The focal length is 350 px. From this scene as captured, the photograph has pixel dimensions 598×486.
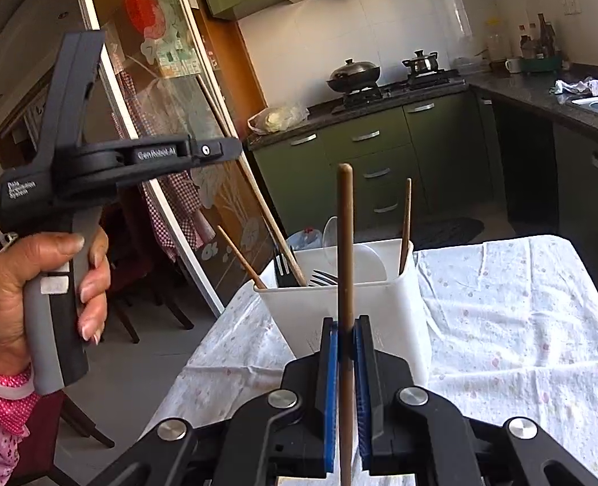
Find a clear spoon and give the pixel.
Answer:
[330, 234]

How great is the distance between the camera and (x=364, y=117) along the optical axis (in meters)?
1.751

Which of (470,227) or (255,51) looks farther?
(255,51)

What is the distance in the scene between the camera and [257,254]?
6.105 ft

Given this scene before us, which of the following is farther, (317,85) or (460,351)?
(317,85)

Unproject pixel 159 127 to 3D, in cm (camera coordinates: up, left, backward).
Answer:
(45.6, 56.6, -128.0)

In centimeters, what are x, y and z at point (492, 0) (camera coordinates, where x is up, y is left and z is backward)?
(163.5, -122.7, -166.3)

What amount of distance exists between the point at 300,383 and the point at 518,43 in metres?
2.327

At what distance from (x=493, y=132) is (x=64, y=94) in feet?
5.673

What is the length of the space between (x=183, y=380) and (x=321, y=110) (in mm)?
1901

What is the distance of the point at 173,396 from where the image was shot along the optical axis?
1.522 ft

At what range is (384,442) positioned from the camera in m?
0.069

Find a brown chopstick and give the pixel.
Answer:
(344, 269)

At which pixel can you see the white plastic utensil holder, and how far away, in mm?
(377, 297), 269 mm

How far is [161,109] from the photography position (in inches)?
51.42

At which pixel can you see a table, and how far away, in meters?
(526, 343), 0.318 meters

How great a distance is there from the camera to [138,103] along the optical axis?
117.4 centimetres

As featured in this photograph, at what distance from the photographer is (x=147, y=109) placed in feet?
4.002

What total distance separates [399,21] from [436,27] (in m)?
0.249

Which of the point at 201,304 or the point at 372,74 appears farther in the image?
the point at 201,304

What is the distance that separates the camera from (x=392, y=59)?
6.641 feet
